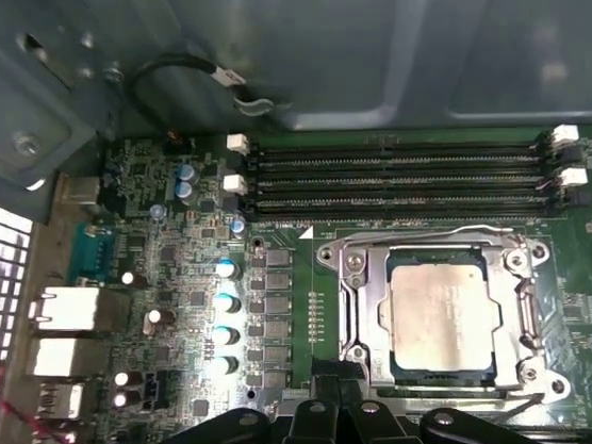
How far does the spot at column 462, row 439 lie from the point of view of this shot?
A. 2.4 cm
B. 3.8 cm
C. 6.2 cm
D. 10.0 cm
D
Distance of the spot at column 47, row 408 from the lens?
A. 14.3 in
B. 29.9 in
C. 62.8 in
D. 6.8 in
D
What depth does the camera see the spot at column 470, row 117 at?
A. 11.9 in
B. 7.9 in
B
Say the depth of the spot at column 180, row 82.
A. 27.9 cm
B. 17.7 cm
B
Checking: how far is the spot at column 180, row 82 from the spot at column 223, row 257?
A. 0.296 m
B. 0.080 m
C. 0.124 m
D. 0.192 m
B
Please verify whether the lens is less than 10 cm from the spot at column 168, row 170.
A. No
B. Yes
A
